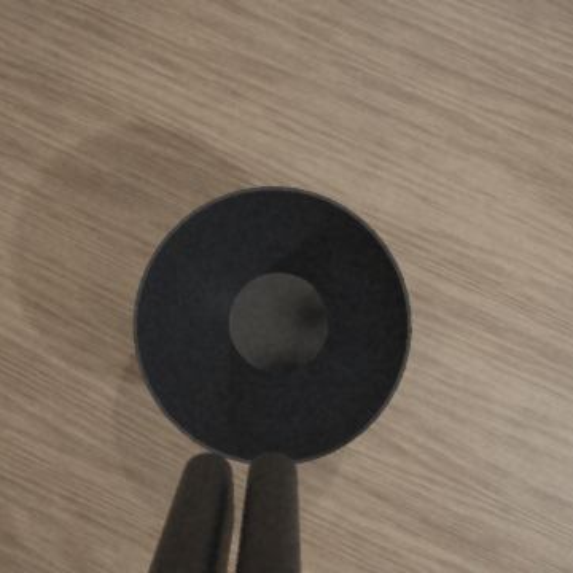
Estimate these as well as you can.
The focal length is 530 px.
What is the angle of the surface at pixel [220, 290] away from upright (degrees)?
44
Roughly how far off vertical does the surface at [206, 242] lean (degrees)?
31
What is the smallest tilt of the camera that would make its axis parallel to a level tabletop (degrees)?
86
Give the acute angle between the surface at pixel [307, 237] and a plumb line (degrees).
37
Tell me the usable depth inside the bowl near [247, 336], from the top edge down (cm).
4.8
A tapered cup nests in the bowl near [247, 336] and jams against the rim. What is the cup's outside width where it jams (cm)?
11.3
